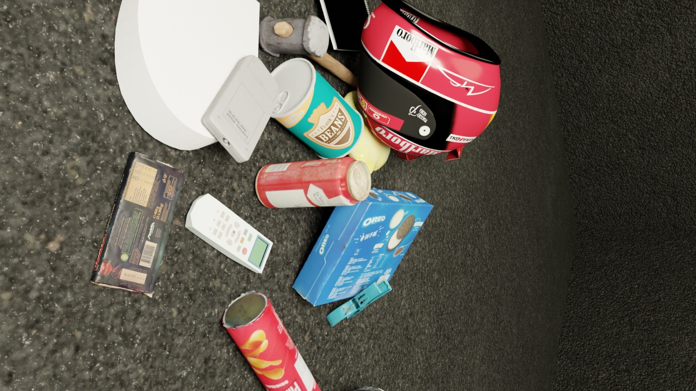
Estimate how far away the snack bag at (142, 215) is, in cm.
57.0
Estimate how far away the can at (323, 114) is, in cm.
78.2
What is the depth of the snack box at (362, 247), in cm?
86.2
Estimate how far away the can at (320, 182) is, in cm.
71.3
